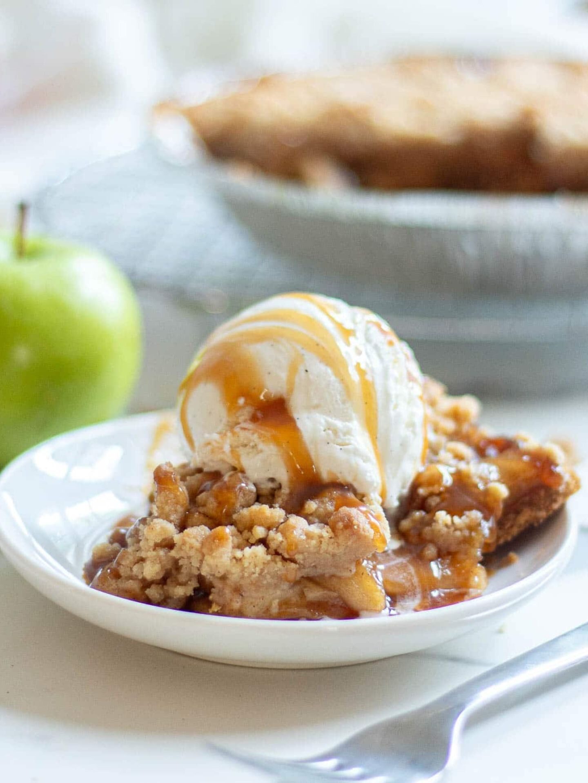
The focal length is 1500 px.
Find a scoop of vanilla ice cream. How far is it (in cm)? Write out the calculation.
Pixel: (308, 399)
Edges: (188, 376), (423, 421)
Size in the image = sqrt((423 - 188)^2 + (421 - 376)^2) = 239 px
Real size: about 6.2 cm
Depth = focal length * real size / size in the image = 1500 * 6.2 / 239 = 38.9 cm
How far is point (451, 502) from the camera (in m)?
0.40
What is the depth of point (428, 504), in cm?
39.5
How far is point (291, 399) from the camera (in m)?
0.39
